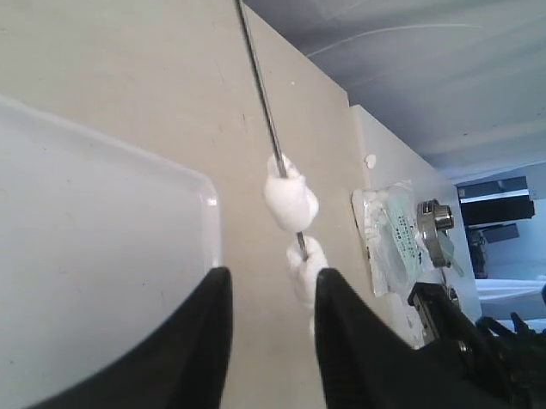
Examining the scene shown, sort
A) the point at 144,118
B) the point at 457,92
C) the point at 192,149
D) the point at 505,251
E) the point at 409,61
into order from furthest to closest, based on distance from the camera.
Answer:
the point at 505,251
the point at 457,92
the point at 409,61
the point at 192,149
the point at 144,118

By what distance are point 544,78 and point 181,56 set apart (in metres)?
1.179

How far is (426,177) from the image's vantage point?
5.046ft

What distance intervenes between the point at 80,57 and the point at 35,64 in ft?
0.137

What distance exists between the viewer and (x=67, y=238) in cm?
28.8

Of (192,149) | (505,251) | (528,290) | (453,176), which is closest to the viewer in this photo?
(192,149)

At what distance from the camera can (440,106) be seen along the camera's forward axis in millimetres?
1318

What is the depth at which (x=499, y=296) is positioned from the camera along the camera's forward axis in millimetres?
3595

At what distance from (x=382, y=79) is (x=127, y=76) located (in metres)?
0.875

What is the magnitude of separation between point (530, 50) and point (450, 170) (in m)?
1.053

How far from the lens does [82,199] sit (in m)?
0.303

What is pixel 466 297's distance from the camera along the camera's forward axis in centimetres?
167.5

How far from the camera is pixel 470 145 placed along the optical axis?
1729 mm

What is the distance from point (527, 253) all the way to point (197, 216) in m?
5.806

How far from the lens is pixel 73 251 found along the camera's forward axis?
0.289 metres

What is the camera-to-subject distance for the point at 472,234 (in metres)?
5.631

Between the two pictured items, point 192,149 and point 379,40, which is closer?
point 192,149

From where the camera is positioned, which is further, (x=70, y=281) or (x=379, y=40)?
(x=379, y=40)

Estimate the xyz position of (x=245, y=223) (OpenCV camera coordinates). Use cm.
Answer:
(-3.1, 2.2, 48.3)

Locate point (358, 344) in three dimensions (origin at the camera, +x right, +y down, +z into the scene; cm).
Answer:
(1.6, 2.6, 8.0)

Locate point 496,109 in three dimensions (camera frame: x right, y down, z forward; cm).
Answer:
(73.4, -31.3, 139.2)

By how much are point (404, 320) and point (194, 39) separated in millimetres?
729

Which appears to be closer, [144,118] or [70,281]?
[70,281]
